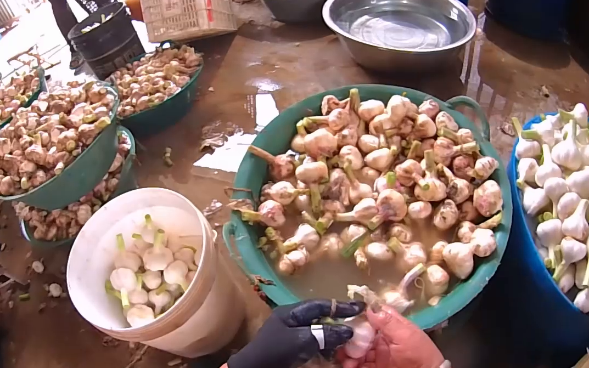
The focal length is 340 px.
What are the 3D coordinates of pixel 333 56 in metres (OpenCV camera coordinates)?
(0.195, -0.588, 1.493)

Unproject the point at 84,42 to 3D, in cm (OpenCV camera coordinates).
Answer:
(-99.4, -69.2, 128.9)

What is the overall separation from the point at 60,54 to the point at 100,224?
94.69 inches

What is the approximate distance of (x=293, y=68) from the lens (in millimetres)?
1551

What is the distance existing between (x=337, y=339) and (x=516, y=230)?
1.402 ft

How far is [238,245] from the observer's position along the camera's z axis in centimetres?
55.7

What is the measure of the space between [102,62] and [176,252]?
121.0 centimetres

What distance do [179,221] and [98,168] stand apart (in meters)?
0.365

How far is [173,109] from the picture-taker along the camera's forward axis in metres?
1.308

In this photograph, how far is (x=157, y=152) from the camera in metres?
1.190

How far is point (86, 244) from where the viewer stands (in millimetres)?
601

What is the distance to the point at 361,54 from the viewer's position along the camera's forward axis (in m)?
1.302

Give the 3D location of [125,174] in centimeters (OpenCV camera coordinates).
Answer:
(-53.1, -2.7, 97.1)

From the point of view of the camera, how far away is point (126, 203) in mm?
669

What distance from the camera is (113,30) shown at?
4.367 ft

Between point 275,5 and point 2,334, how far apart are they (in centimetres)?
204.8

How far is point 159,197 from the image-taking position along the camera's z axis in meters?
0.672
